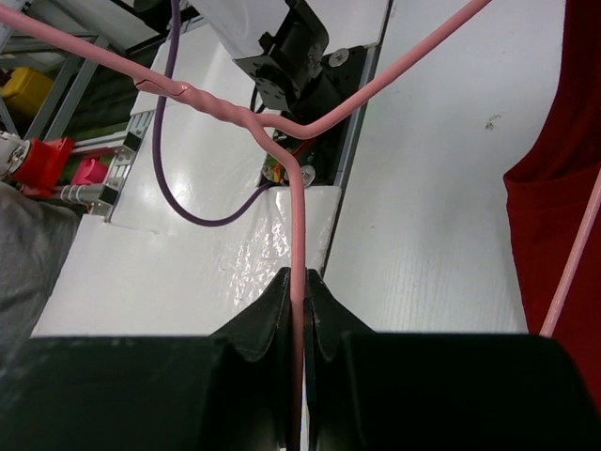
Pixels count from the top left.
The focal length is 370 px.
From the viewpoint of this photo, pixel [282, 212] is forty-five centimetres away.
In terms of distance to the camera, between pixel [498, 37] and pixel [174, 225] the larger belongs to pixel [174, 225].
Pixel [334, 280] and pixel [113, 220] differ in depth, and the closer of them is pixel [334, 280].
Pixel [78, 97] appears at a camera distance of three hundred forty-four centimetres.
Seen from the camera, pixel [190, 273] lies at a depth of fifty centimetres.
